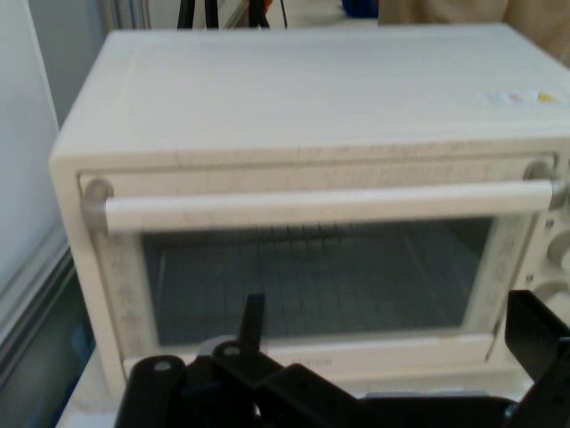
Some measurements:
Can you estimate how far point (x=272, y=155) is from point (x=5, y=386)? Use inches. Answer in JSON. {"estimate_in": 18.8}
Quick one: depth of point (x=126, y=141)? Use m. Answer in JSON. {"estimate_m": 0.443}
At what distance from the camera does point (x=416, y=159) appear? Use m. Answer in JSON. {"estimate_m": 0.459}
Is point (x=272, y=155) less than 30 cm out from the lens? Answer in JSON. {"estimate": false}
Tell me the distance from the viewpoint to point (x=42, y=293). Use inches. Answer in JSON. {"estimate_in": 29.8}
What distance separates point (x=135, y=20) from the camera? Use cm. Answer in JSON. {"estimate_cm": 115.2}
